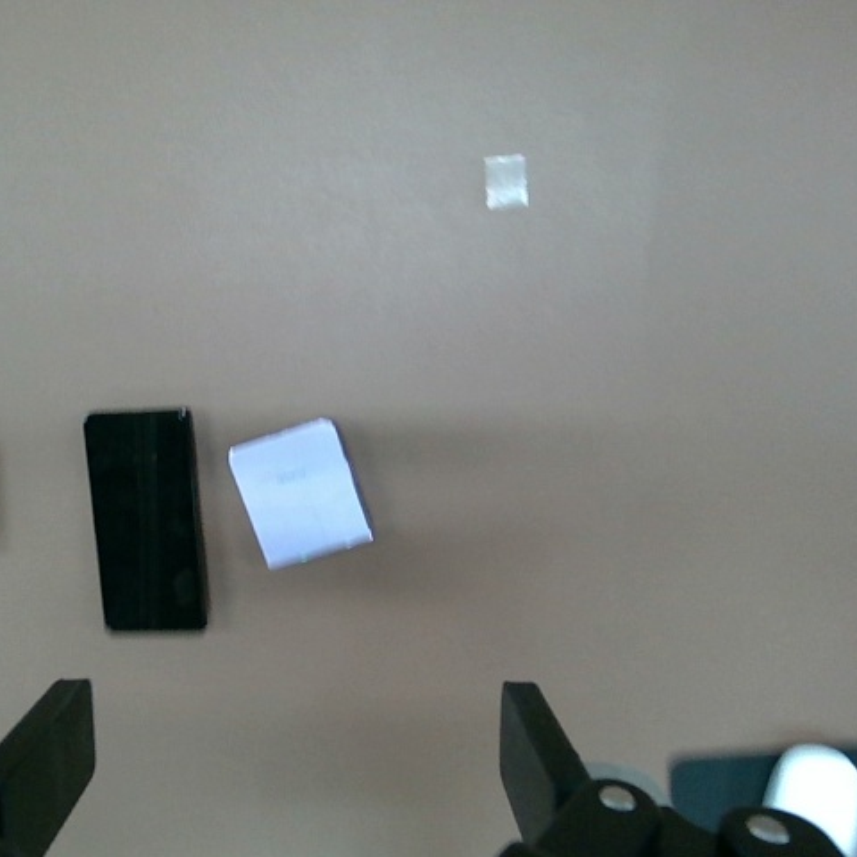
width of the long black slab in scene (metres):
0.072
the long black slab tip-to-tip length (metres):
0.154
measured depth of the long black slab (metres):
0.465
